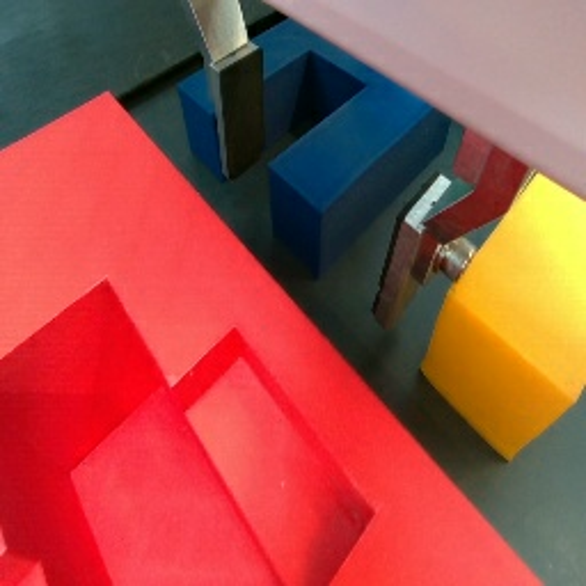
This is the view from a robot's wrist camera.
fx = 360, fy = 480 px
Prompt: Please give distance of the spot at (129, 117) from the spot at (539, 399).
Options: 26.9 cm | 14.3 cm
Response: 14.3 cm

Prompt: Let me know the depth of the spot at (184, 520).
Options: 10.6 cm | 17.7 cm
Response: 10.6 cm

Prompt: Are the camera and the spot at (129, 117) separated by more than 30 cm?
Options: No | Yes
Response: No

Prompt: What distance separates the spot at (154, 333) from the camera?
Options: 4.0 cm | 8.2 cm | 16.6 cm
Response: 8.2 cm

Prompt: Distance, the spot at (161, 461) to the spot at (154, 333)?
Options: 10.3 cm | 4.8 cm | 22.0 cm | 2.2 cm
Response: 4.8 cm

